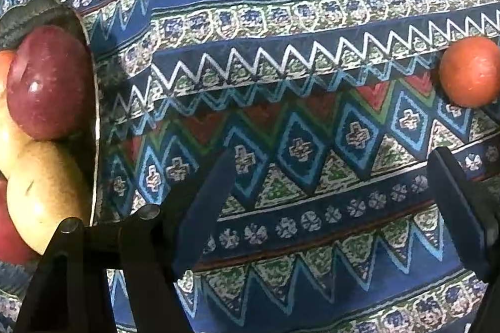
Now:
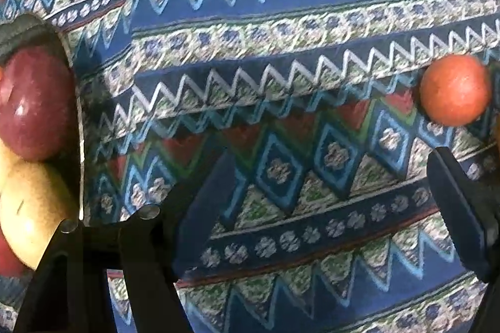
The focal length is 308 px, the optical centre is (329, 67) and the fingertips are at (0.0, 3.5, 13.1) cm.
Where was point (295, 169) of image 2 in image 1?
[316, 148]
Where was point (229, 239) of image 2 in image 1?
[249, 219]
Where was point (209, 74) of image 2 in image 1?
[230, 53]
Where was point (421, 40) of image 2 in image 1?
[438, 24]
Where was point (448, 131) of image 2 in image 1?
[466, 113]
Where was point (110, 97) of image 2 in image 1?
[126, 78]
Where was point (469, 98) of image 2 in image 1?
[488, 79]
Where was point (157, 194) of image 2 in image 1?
[175, 173]
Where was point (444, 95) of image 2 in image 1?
[463, 77]
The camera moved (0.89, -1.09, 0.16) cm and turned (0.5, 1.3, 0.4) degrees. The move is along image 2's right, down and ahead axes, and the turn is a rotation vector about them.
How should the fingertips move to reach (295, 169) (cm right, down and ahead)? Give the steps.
In image 1: (316, 148)
Lens distortion: too large to triangulate
Estimated depth ~ 16.8 cm
Right of the camera ~ -2.0 cm
Down from the camera ~ 5.8 cm
Offset = (right, down, depth) - fingertips = (-2.0, 5.8, 16.8) - (0.0, 3.5, 13.1) = (-2.0, 2.3, 3.7) cm
If I closed now, would that point be between the fingertips? no
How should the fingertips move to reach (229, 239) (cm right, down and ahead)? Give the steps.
In image 1: (249, 219)
Lens distortion: too large to triangulate
Estimated depth ~ 14.0 cm
Right of the camera ~ -5.3 cm
Down from the camera ~ 9.2 cm
Offset = (right, down, depth) - fingertips = (-5.3, 9.2, 14.0) - (0.0, 3.5, 13.1) = (-5.3, 5.7, 0.9) cm
If I closed now, would that point be between the fingertips? no
